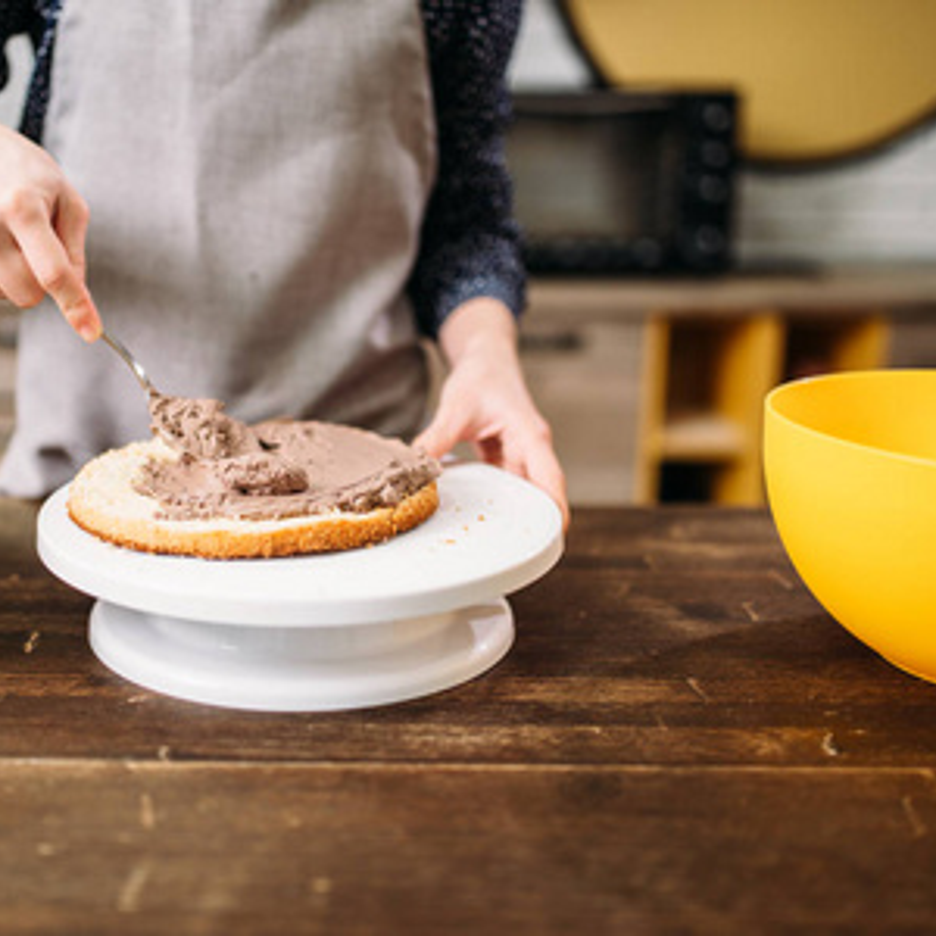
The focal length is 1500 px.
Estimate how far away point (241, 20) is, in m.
1.09
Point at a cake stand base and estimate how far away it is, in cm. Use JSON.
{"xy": [301, 656], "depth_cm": 77.6}
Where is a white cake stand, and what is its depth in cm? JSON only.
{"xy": [319, 603], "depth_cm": 72.1}
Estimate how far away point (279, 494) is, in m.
0.84
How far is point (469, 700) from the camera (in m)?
0.77
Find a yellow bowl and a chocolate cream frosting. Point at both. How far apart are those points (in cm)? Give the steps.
Yellow bowl: pixel (921, 516), depth: about 72.8 cm
Chocolate cream frosting: pixel (273, 466), depth: about 84.4 cm
Offset in the image plane: about 32.2 cm
Depth offset = 84.4 - 72.8 = 11.6 cm
Total distance = sqrt(offset in the image plane^2 + depth offset^2) = sqrt(32.2^2 + 11.6^2) = 34.2 cm
